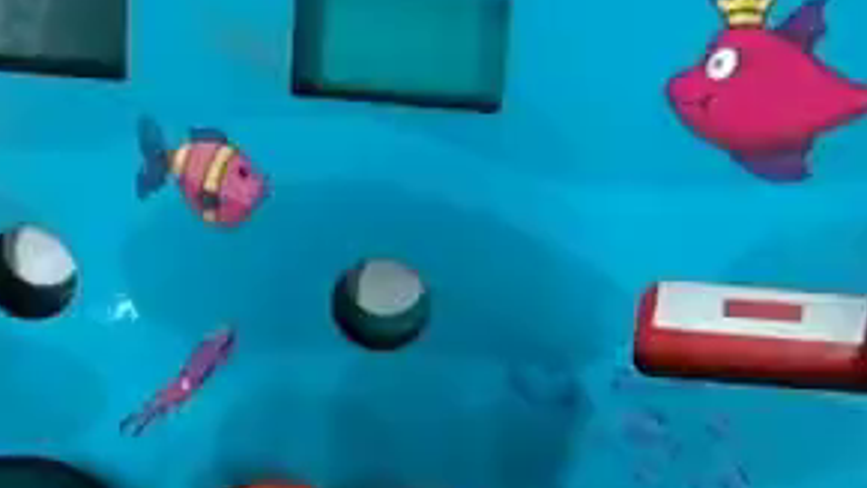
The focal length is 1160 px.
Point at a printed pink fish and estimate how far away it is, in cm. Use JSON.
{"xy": [213, 172], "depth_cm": 15.3}
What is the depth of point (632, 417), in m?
0.161
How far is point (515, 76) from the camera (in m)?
0.149
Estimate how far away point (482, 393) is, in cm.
16.1
